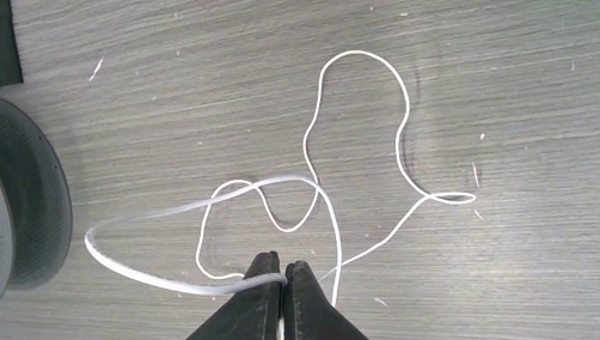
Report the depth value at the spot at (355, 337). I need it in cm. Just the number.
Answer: 8.7
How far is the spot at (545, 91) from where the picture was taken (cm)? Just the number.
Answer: 31.1
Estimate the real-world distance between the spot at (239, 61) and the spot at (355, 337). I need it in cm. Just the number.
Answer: 32.1
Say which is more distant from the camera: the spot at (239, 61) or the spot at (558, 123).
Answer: spot at (239, 61)
